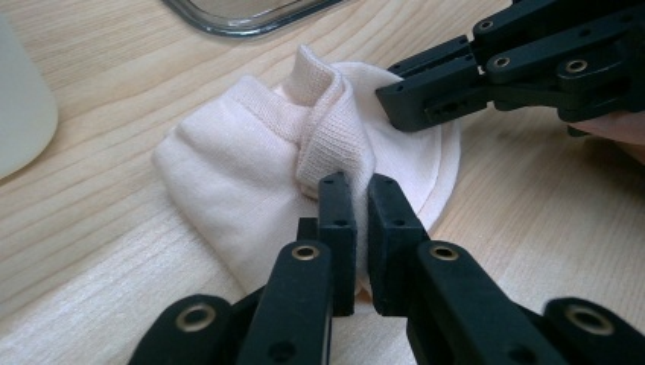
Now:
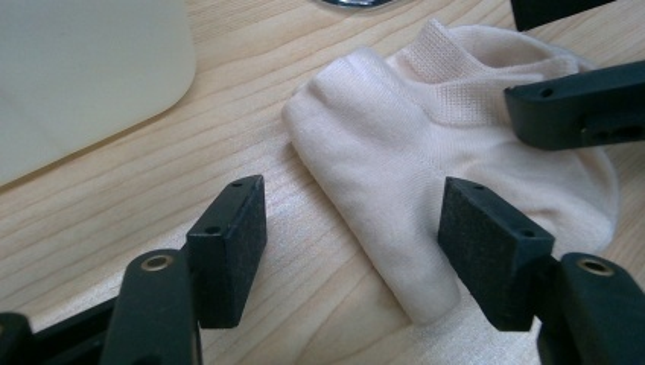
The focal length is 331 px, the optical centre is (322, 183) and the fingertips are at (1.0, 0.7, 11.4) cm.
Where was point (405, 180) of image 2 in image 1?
[280, 218]
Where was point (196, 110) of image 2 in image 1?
[64, 162]
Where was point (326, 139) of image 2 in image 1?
[198, 183]
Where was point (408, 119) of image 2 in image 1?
[280, 159]
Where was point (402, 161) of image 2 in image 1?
[276, 200]
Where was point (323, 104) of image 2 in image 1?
[192, 148]
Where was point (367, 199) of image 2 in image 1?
[242, 242]
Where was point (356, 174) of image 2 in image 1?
[230, 216]
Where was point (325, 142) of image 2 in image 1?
[197, 187]
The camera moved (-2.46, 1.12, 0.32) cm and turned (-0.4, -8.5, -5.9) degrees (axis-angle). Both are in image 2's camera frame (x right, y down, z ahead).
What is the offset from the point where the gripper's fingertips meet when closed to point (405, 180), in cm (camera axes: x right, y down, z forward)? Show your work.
In image 1: (280, 218)
Lens distortion: small
Without the rotation = (280, 218) rotated by (0.4, 8.5, 5.9) degrees = (326, 213)
Disparity in x = 326 - 405 = -79 px
Pixels from centre = 326 - 322 = 4 px
Depth = (focal length * move right - pixels from centre * move ahead) / disparity = (331 * (-2.46) - 4 * 0.32) / (-79) = (-814.26 - 1.28) / (-79) = -815.54 / (-79) = 10.3 cm
Right of the camera = (x - centre x) * depth / focal length = (405 - 322) * 10.3 / 331 = 2.6 cm
Down from the camera = (y - centre y) * depth / focal length = (180 - 183) * 10.3 / 331 = -0.1 cm
From the fingertips = (right, down, depth) - fingertips = (2.6, -0.1, 10.3) - (1.0, 0.7, 11.4) = (1.6, -0.8, -1.1) cm
Would the fingertips close on that exact spot? maybe
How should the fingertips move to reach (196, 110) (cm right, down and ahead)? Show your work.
In image 1: (64, 162)
Lens distortion: small
Without the rotation = (64, 162) rotated by (0.4, 8.5, 5.9) degrees = (138, 140)
Disparity in x = 138 - 196 = -58 px
Pixels from centre = 138 - 322 = -184 px
Depth = (focal length * move right - pixels from centre * move ahead) / disparity = (331 * (-2.46) - (-184) * 0.32) / (-58) = (-814.26 - (-58.88)) / (-58) = -755.38 / (-58) = 13.0 cm
Right of the camera = (x - centre x) * depth / focal length = (196 - 322) * 13.0 / 331 = -4.9 cm
Down from the camera = (y - centre y) * depth / focal length = (110 - 183) * 13.0 / 331 = -2.9 cm
From the fingertips = (right, down, depth) - fingertips = (-4.9, -2.9, 13.0) - (1.0, 0.7, 11.4) = (-5.9, -3.6, 1.6) cm
Would the fingertips close on that exact spot? no
